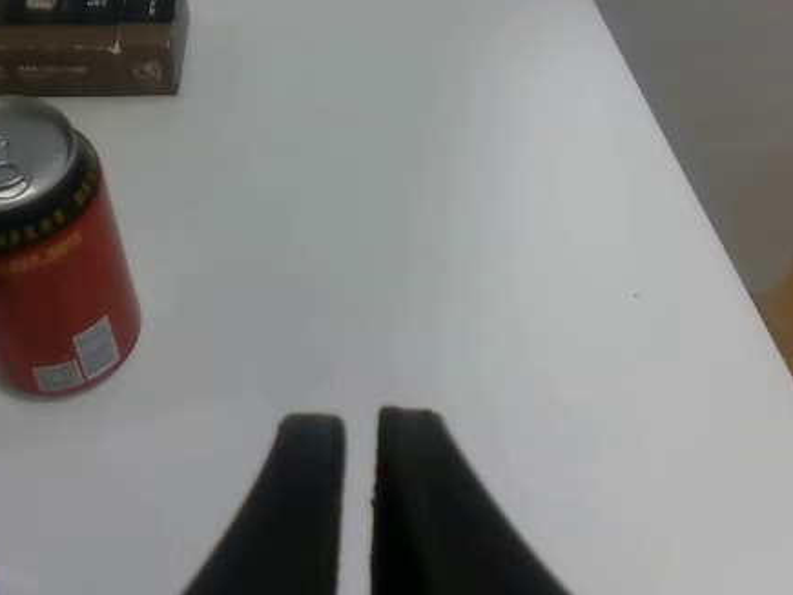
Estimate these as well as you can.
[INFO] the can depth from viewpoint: 0.375 m
